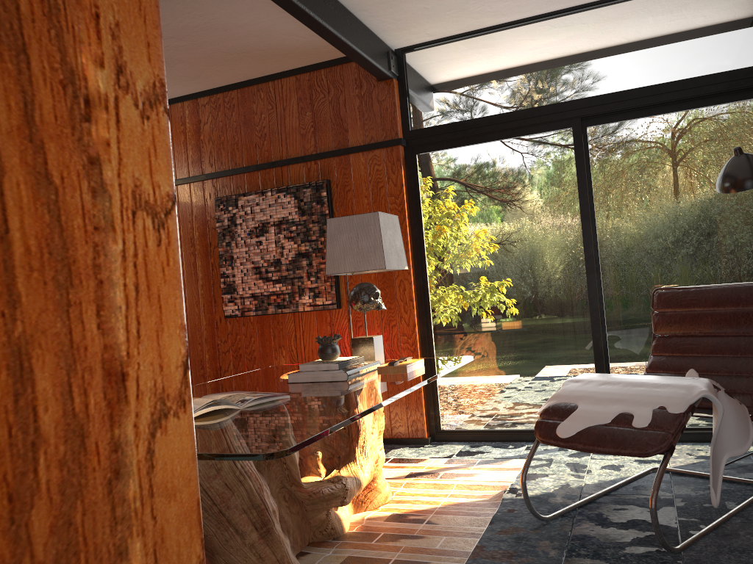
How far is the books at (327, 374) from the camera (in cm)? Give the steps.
Opposite edges: (287, 380), (376, 369)
Physical size ≈ 39.4 cm
Size in the image = √((376 − 287)² + (380 − 369)²) = 90 px
Focal length ≈ 650 px
Distance = focal length × physical size / size in the image = 650 × 39.4 / 90 = 284.6 cm
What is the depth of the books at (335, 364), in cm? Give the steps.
Opposite edges: (299, 368), (364, 360)
Physical size ≈ 28.9 cm
Size in the image = √((364 − 299)² + (368 − 360)²) = 65 px
Distance = focal length × physical size / size in the image = 650 × 28.9 / 65 = 289.0 cm
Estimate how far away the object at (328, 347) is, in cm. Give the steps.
Opposite edges: (328, 336), (328, 361)
Physical size ≈ 11.1 cm
Size in the image = 361 − 336 = 25 px
Distance = focal length × physical size / size in the image = 650 × 11.1 / 25 = 288.6 cm
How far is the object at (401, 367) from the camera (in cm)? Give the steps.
Opposite edges: (377, 370), (423, 363)
Physical size ≈ 20.7 cm
Size in the image = √((423 − 377)² + (370 − 363)²) = 47 px
Distance = focal length × physical size / size in the image = 650 × 20.7 / 47 = 286.3 cm
